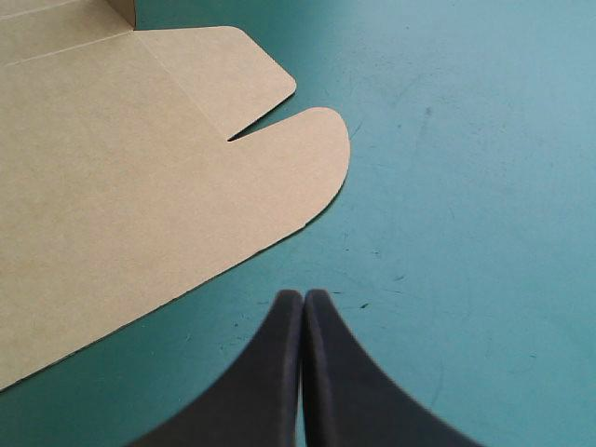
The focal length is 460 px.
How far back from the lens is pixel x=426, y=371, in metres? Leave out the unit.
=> 0.262
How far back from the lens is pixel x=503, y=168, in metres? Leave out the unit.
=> 0.374
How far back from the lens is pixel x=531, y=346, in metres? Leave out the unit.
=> 0.276
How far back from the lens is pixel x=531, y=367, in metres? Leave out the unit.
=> 0.268
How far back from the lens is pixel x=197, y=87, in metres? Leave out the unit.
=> 0.414
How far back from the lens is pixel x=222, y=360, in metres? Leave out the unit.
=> 0.257
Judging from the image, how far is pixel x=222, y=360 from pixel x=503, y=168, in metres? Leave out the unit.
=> 0.265
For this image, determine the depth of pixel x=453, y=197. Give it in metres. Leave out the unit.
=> 0.349
